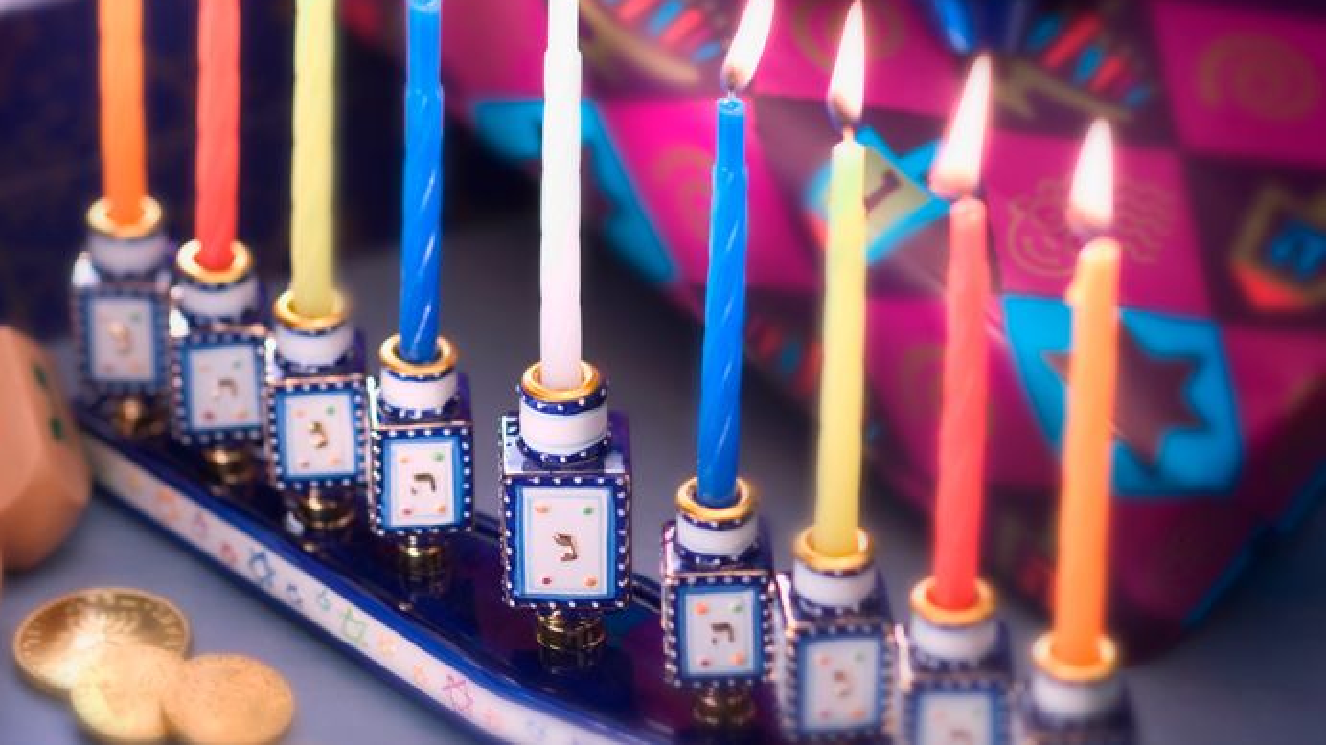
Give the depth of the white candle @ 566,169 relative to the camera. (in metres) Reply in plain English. The depth of the white candle @ 566,169 is 0.829 metres.
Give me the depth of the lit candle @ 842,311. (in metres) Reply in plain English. The lit candle @ 842,311 sits 0.804 metres from the camera.
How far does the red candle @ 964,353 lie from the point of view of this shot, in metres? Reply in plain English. Looking through the camera, the red candle @ 964,353 is about 0.787 metres away.
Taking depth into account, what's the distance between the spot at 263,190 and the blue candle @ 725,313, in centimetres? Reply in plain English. Going straight from the spot at 263,190 to the blue candle @ 725,313 covers 28.5 centimetres.
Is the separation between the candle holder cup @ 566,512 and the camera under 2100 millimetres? yep
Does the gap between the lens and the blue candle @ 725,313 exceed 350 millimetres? yep
